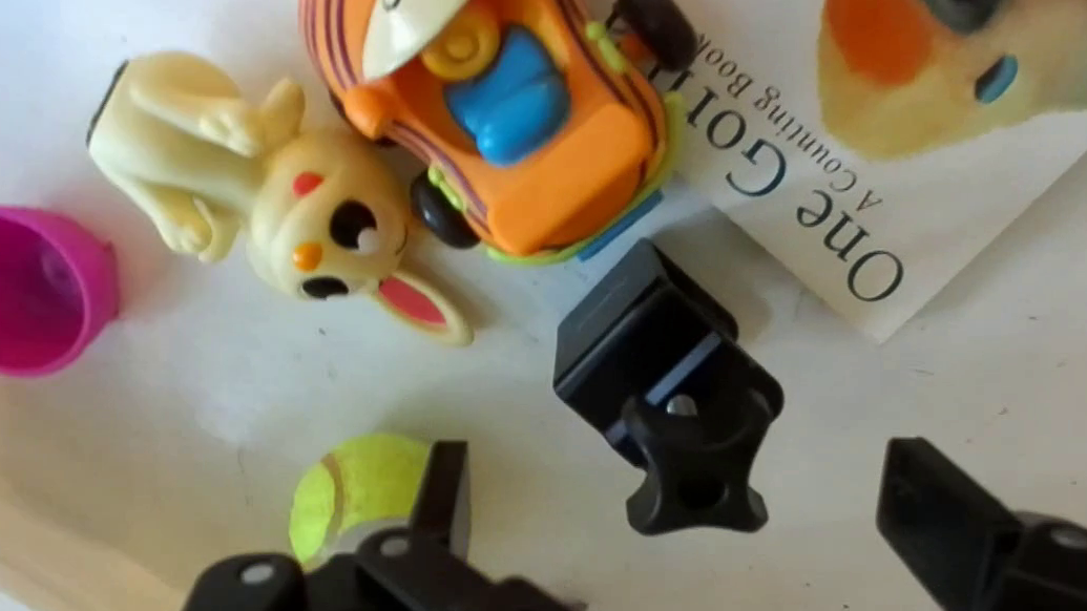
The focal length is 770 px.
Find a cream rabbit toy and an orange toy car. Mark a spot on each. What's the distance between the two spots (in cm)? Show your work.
Cream rabbit toy: at (210, 157), depth ≈ 22.4 cm
Orange toy car: at (476, 74), depth ≈ 20.7 cm
Difference across the image ≈ 8.1 cm
Depth difference = 22.4 − 20.7 = 1.7 cm
Distance = √(difference across the image² + depth difference²) = √(8.1² + 1.7²) = 8.3 cm
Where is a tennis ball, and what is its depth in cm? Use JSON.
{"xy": [355, 499], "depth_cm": 25.3}
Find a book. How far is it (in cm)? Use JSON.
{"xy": [901, 102], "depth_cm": 24.1}
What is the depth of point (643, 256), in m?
0.248
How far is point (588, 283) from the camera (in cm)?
27.8
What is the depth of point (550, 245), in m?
0.211
